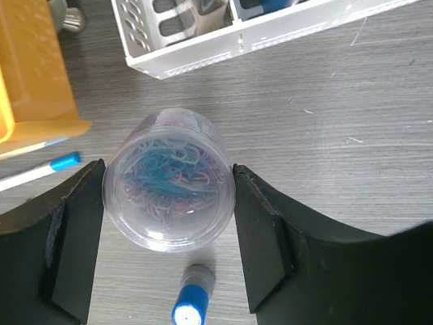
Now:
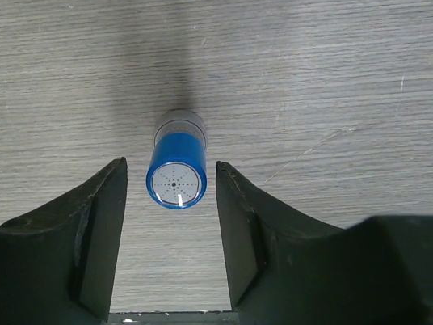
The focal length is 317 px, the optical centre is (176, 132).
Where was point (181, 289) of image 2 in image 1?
out of view
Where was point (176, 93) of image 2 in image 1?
[197, 254]
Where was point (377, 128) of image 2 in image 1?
hidden
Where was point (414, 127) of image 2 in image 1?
hidden
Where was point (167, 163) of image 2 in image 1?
[185, 306]
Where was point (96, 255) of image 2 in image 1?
on the gripper
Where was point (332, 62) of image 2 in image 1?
hidden
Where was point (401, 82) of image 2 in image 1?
hidden
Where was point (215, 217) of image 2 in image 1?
out of view
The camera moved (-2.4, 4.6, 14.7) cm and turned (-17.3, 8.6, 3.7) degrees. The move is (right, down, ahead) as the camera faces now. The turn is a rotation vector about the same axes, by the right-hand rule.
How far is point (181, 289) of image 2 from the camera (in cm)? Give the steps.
In image 1: out of view, so can't triangulate
Depth by eye ≈ 24.4 cm
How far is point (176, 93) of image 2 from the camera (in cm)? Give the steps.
In image 1: (197, 254)
Lens distortion: small
Corrected for the turn = (197, 254) rotated by (17.3, -8.6, -3.7) degrees = (154, 153)
Shift in y = 153 - 93 = 60 px
Pixels from centre = 153 - 132 = 21 px
Depth = (focal length · move down - pixels from centre · move ahead) / shift = (317 · 4.6 - 21 · 14.7) / 60 = (1458.2 - 308.7) / 60 = 1149.5 / 60 = 19.2 cm
